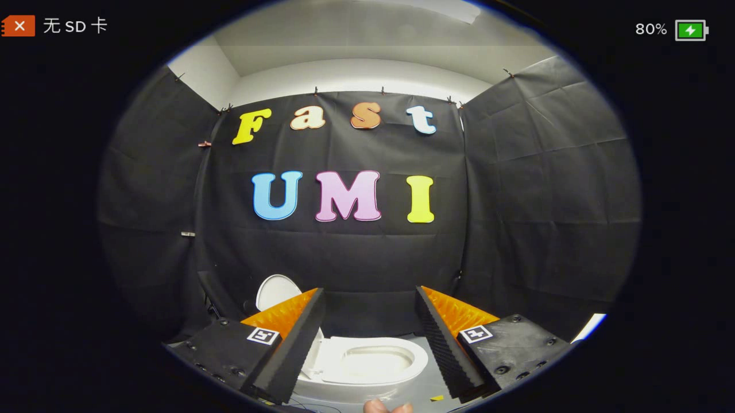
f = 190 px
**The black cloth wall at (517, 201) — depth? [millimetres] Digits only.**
804

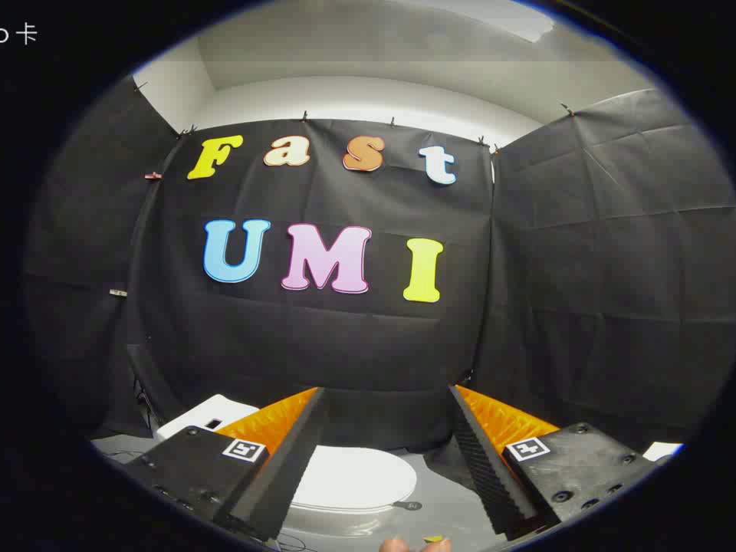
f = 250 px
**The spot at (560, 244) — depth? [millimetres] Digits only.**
792

